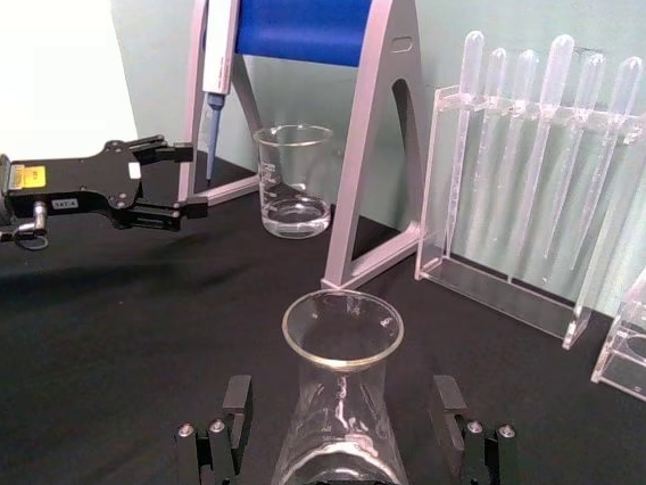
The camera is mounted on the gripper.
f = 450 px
Point column 200, row 93 is it farther from camera than point column 99, row 366?
Answer: yes
Going by depth from the camera, is point column 9, row 50 the nearer one relative to point column 90, row 350?
Answer: no
Identify whichever of point column 334, row 395 and point column 552, row 84 lies farther from the camera.
Answer: point column 552, row 84
dist point column 552, row 84 to point column 408, row 402 in centimetres? Round it.
Answer: 25
Checking: how far is point column 200, row 93 from point column 334, row 395 in centimetres? Round it.
Answer: 48
Say the depth of point column 408, row 402. (Unit: centimetres) Round it.
Answer: 32
